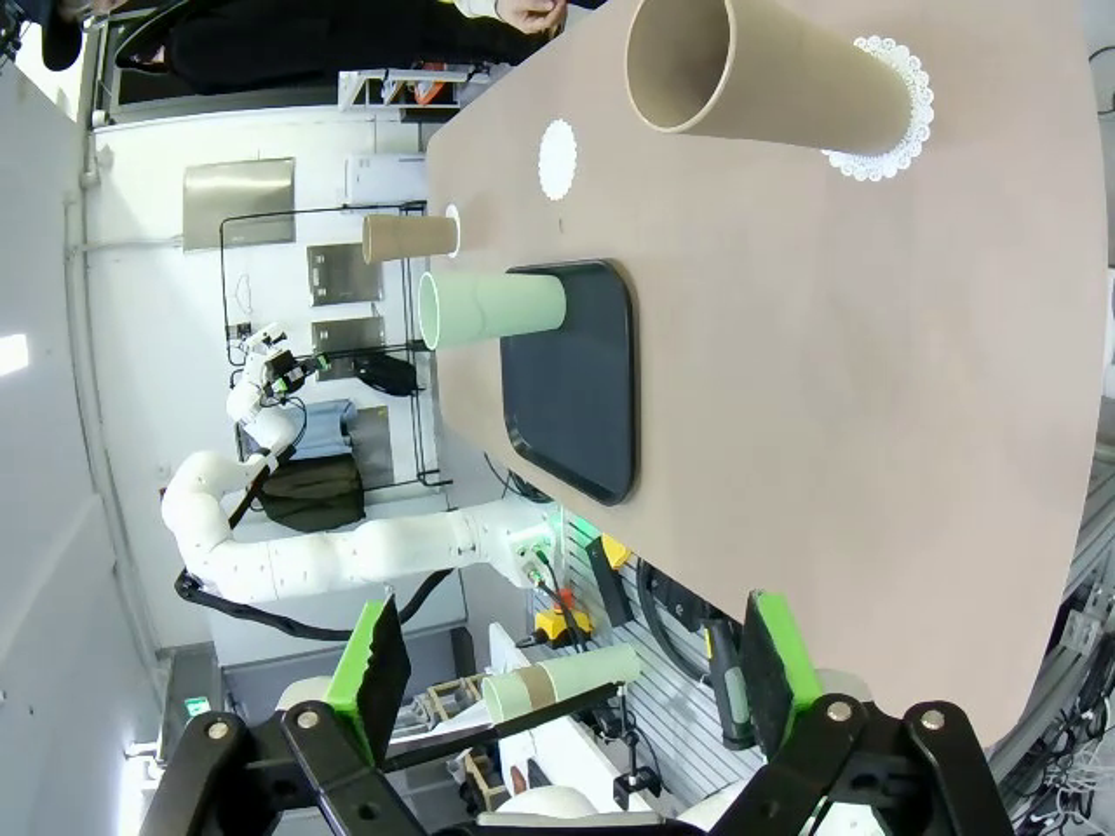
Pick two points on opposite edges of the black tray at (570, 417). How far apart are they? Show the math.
Actual span ≈ 26.3 cm
Edge pixels: (566, 264), (571, 485)
Apparent span = √((571 - 566)² + (485 - 264)²) = 221 px
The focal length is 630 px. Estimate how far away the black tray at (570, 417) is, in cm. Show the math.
Depth = focal length × actual span / apparent span = 630 × 26.3 / 221 = 75.0 cm
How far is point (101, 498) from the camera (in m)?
3.658
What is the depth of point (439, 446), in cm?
459.3
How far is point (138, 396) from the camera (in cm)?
378.5
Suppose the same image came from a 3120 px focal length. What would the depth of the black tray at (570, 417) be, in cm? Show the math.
Depth = focal length × actual span / apparent span = 3120 × 26.3 / 221 = 371.3 cm
